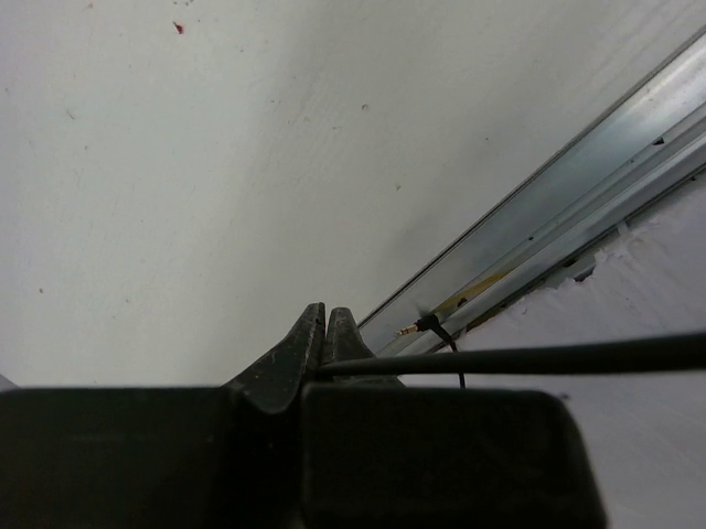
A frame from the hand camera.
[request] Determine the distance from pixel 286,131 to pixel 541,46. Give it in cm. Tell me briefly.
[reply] The distance separating pixel 286,131 and pixel 541,46 is roughly 11.0 centimeters.
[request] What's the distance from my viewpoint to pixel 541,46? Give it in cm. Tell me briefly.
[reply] Relative to the camera, pixel 541,46 sits at a depth of 14.8 centimeters.
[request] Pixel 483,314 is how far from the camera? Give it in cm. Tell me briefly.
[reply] In camera coordinates, pixel 483,314 has a depth of 22.3 centimeters.
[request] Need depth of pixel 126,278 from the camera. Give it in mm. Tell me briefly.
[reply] The distance between the lens and pixel 126,278 is 316 millimeters.
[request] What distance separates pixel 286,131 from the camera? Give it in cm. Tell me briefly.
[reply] Pixel 286,131 is at a depth of 20.1 centimeters.
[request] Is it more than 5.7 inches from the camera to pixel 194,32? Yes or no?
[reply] Yes.
